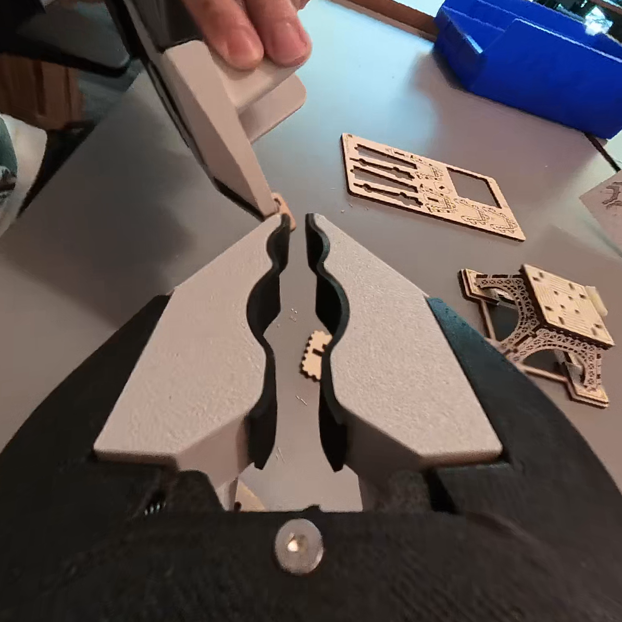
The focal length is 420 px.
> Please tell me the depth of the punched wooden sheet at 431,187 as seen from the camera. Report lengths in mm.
Roughly 361 mm from the viewpoint.
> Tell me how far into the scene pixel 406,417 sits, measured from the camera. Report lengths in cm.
7.2 cm, roughly.
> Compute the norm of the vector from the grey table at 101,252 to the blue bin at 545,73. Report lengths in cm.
Looks like 61.2 cm.
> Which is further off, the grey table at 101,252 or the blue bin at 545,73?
The blue bin is deeper.
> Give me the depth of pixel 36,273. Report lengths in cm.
Close to 19.3 cm.
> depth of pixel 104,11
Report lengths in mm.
It's about 358 mm away.
